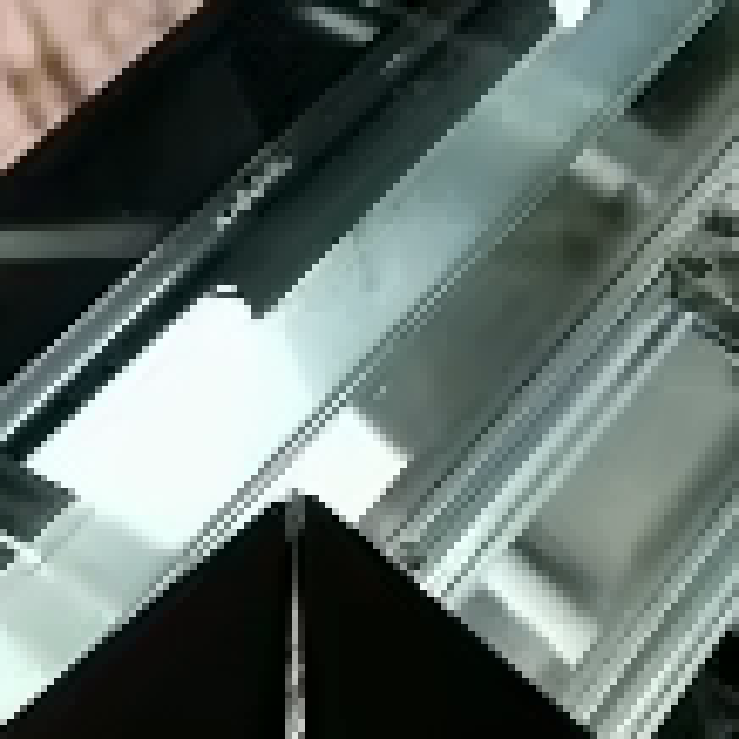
In camera coordinates, the point at column 518, row 491 has a depth of 0.48 m.
Looking through the camera, the point at column 44, row 491 is about 0.37 m away.
Comparing the point at column 423, row 98 and the point at column 627, row 654, the smaller distance from the camera belongs to the point at column 423, row 98.
From where the picture was taken, the point at column 667, row 383 is about 0.53 m away.
